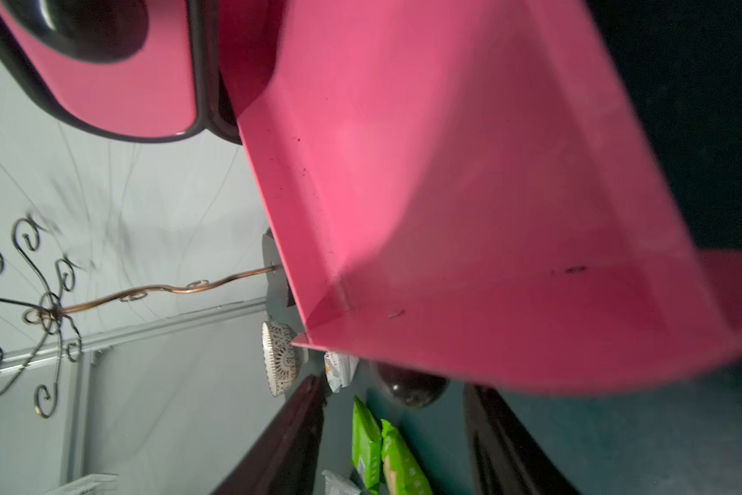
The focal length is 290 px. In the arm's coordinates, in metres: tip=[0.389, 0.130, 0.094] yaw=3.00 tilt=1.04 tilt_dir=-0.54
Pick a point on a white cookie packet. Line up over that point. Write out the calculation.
White cookie packet: pixel (339, 363)
Going straight down, the gripper lands at: (531, 334)
Gap right in the picture ≈ -0.205 m
Gap up in the picture ≈ -0.110 m
Picture right, in the arm's axes = (cos(yaw), sin(yaw)) = (cos(3.00), sin(3.00)) = (-0.990, 0.141)
Picture up, in the arm's axes = (-sin(yaw), cos(yaw)) = (-0.141, -0.990)
Move = gap right × picture right + gap up × picture up = -0.205 × (-0.990, 0.141) + (-0.110) × (-0.141, -0.990) = (0.218, 0.080) m
Goal = tip + move = (0.389, 0.130) + (0.218, 0.080) = (0.607, 0.210) m
Length of the move = √(0.218² + 0.080²) = 0.232 m
Already lined up (within 0.02 m)? 0.232 ≥ 0.02, so no
